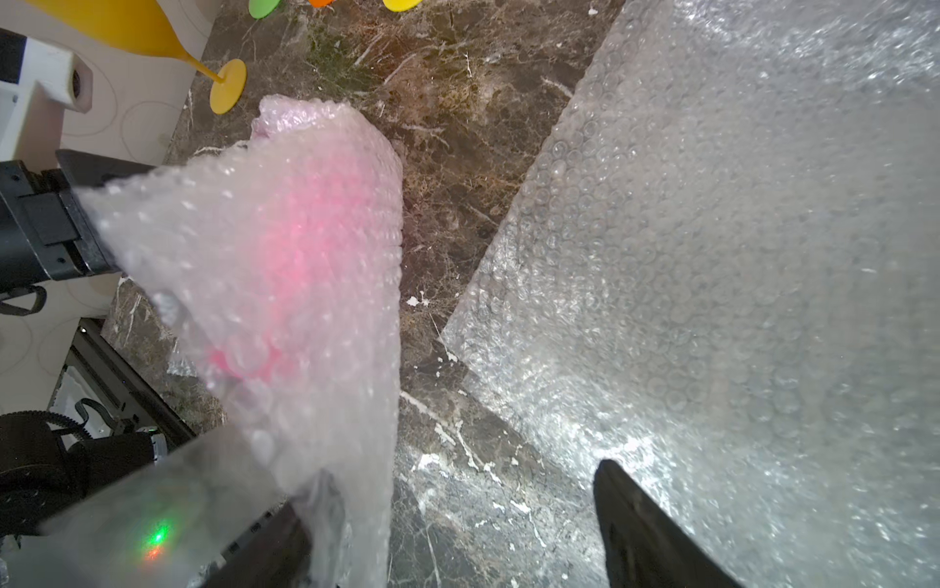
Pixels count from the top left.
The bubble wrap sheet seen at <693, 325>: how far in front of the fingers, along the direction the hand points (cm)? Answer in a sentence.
The axial distance from the jaws to the bubble wrap sheet seen at <693, 325> is 9.1 centimetres.

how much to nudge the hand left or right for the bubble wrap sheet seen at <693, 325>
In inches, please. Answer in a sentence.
The arm's lateral step to align the jaws with the bubble wrap sheet seen at <693, 325> is 4.8 inches to the right.

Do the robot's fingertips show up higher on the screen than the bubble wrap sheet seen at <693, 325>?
No.

